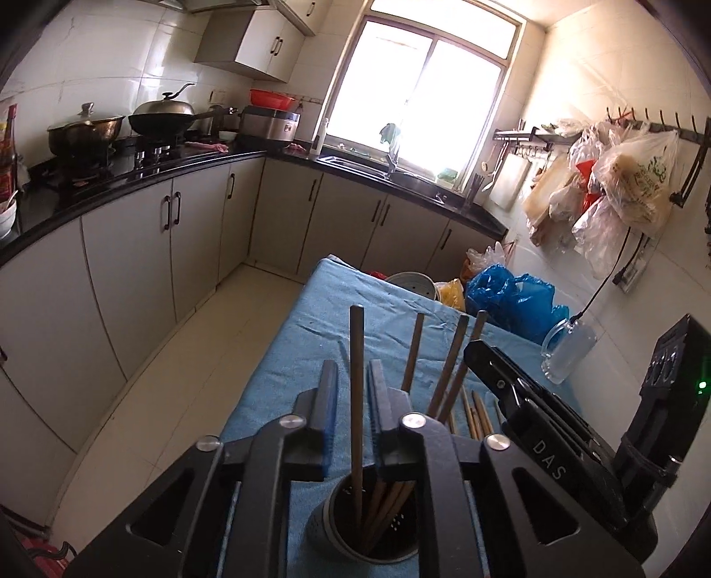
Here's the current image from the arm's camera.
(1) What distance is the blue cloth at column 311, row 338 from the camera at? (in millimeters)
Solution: Somewhere near 405 millimeters.
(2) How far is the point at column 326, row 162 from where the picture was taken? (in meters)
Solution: I'd say 1.414 meters.
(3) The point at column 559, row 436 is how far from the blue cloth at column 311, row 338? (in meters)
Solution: Estimated: 0.361 meters.
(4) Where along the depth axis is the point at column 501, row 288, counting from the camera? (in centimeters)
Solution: 84.4 centimeters from the camera.
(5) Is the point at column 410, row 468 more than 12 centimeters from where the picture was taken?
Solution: No.
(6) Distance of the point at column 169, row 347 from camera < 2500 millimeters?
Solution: Yes.
